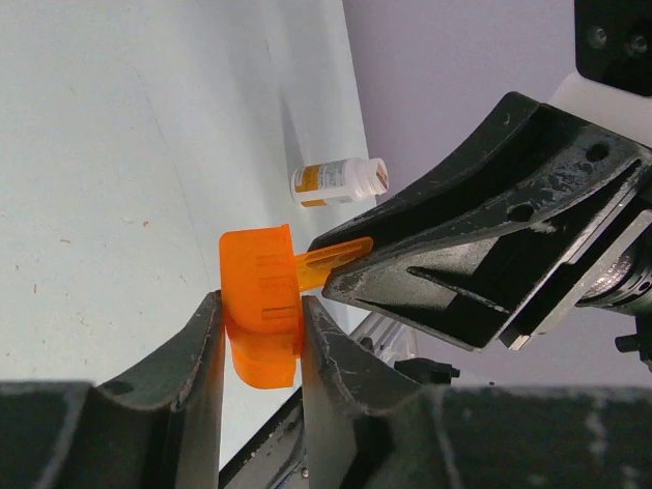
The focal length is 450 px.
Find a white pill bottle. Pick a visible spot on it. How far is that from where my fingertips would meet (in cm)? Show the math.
Where the fingertips would meet: pixel (267, 306), depth ≈ 14.9 cm
White pill bottle: pixel (347, 180), depth ≈ 49.5 cm
Ahead = object depth - fingertip depth = 49.5 - 14.9 = 34.6 cm
Right of the fingertips ≈ 8.5 cm
Down from the fingertips ≈ -9.5 cm
Total distance = √(ahead² + right² + down²) = √(34.6² + 8.5² + (-9.5)²) = 36.9 cm
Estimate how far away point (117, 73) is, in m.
0.343
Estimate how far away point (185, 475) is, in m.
0.065
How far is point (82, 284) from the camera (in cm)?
30.9
